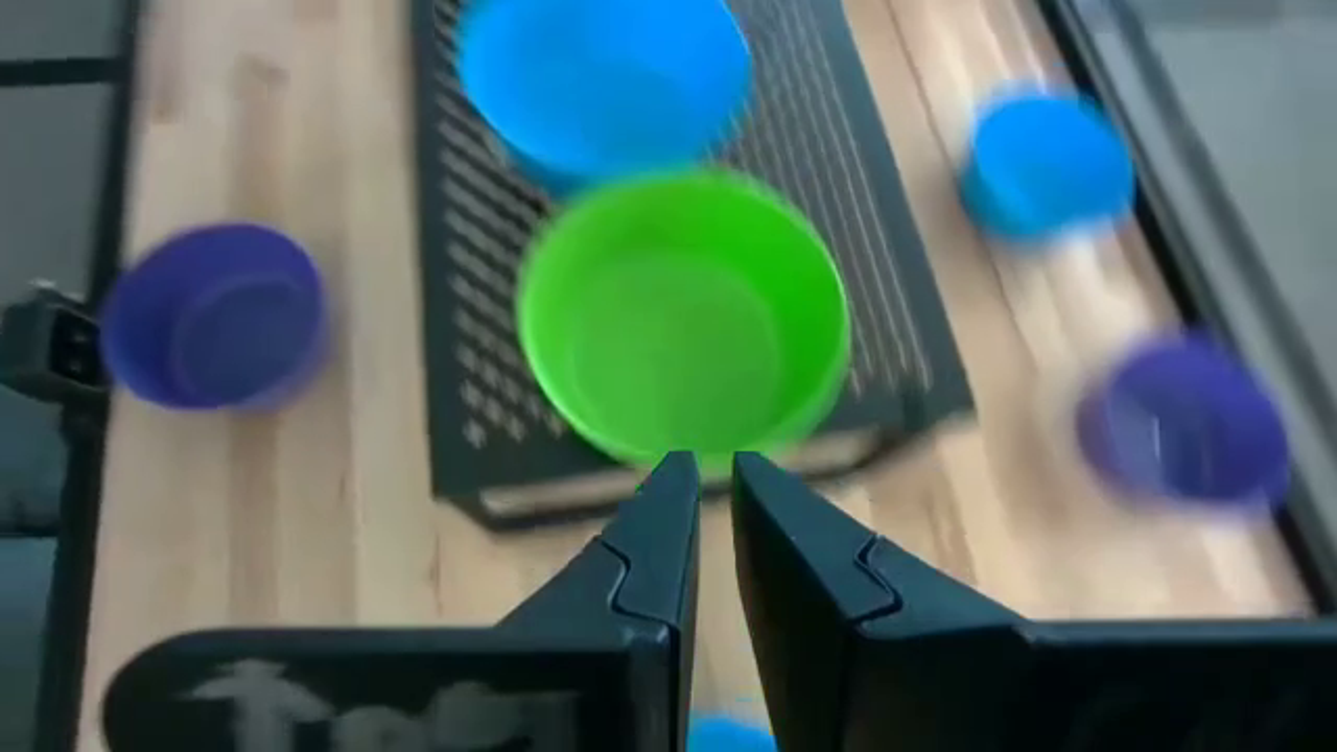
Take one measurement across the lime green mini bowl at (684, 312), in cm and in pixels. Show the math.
Real span ≈ 11.9 cm
Edge pixels: (519, 319), (849, 319)
Span in the image = 849 − 519 = 330 px
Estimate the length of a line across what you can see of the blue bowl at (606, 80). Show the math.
Real span ≈ 11.3 cm
Edge pixels: (468, 98), (744, 98)
Span in the image = 744 − 468 = 276 px
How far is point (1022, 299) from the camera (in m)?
0.490
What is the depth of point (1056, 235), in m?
0.472
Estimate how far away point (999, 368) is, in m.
0.469
